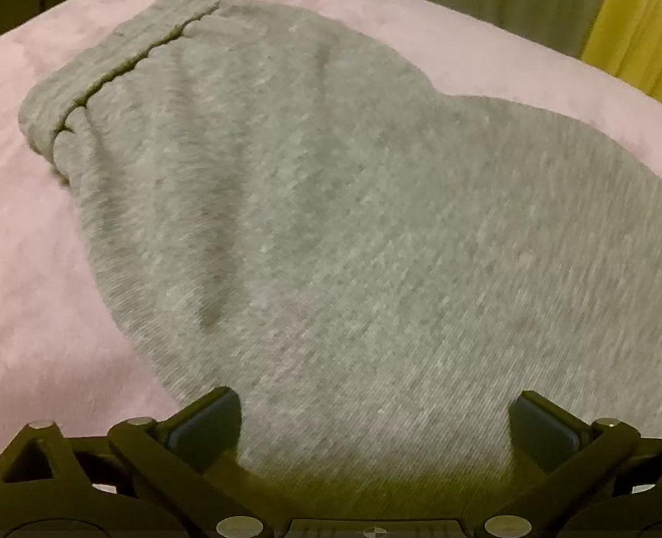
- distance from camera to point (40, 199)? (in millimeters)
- Approximately 194 millimeters.
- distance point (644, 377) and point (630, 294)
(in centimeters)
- Approximately 3.7 centimeters.
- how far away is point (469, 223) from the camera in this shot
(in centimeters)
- Approximately 18.3 centimeters.
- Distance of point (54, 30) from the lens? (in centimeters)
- Approximately 31.6 centimeters.
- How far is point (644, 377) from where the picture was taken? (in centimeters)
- Approximately 14.8 centimeters.
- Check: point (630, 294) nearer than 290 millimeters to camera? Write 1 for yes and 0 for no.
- 1
